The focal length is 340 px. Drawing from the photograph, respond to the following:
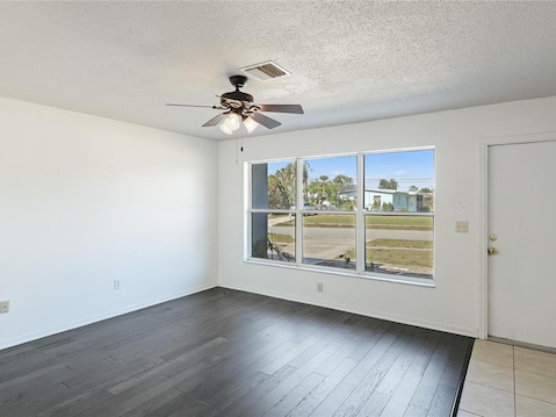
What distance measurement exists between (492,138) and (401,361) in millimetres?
2416

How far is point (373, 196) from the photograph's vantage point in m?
4.41

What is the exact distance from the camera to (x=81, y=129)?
12.9 feet

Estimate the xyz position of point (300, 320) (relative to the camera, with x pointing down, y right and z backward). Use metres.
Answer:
(1.35, 0.27, -4.14)

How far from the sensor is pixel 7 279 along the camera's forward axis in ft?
11.1

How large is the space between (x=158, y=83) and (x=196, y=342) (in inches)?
99.1

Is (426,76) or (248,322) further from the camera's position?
(248,322)

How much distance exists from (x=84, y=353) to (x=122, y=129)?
262cm

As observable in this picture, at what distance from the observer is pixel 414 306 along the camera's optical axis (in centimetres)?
398

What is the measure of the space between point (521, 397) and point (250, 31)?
3.19 metres

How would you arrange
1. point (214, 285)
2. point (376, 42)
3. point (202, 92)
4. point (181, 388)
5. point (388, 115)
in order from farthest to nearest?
point (214, 285) > point (388, 115) > point (202, 92) > point (181, 388) > point (376, 42)

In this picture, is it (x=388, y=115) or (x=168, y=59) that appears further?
(x=388, y=115)

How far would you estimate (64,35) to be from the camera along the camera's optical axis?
7.00 ft

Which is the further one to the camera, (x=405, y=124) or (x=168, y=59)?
(x=405, y=124)

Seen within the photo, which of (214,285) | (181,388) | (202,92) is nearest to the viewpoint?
(181,388)

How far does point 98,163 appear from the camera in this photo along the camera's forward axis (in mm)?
4113

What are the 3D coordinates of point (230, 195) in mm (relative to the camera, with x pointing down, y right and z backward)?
(-210, -782, -5617)

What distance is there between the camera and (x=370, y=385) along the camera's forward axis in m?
2.68

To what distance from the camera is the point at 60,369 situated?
9.56ft

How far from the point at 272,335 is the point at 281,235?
1877mm

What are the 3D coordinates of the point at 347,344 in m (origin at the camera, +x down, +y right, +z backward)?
(1.37, 0.70, -3.44)

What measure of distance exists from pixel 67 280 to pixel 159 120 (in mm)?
2137

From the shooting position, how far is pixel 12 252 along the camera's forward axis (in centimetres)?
341
